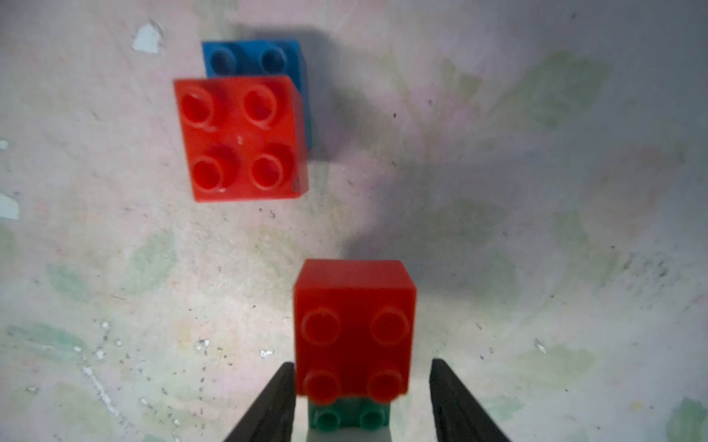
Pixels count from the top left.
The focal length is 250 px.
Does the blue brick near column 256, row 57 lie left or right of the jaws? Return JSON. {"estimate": "left"}
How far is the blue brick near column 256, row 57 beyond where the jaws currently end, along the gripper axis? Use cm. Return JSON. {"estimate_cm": 3.3}
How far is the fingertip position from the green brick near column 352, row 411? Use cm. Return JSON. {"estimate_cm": 1.3}
